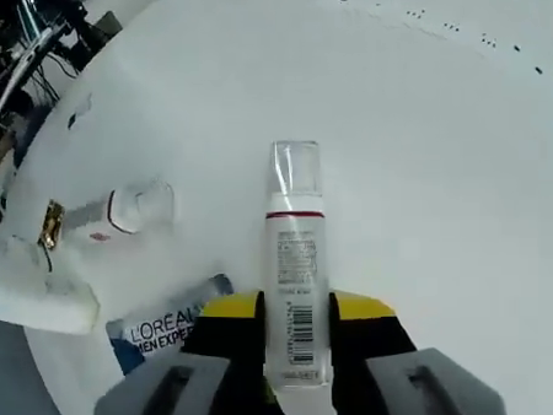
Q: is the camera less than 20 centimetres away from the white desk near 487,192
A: yes
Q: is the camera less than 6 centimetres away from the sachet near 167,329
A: no
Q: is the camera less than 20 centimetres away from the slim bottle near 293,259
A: yes
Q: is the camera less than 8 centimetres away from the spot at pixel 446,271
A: no
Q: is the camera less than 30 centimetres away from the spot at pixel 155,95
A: yes
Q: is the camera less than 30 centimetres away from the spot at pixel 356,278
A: yes
